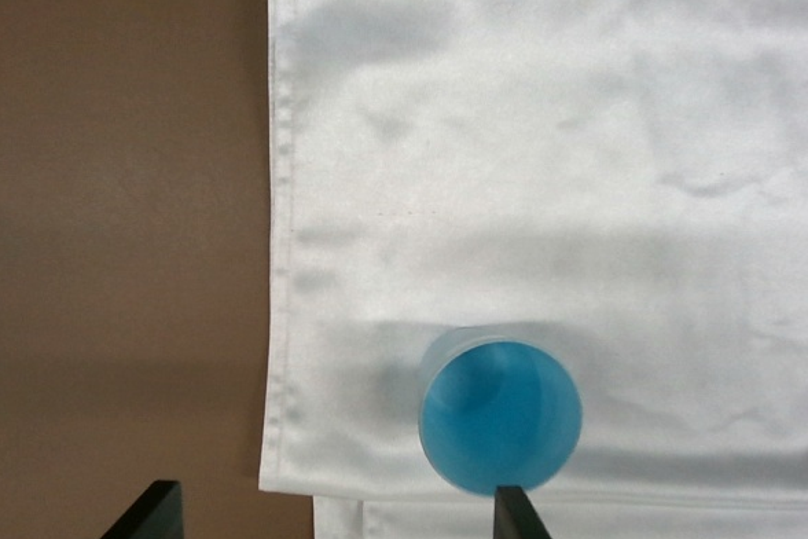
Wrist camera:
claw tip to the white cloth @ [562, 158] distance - 23.9cm
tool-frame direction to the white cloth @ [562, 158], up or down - up
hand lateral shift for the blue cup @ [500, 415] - right by 8.6cm
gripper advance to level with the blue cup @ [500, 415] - 14.9cm
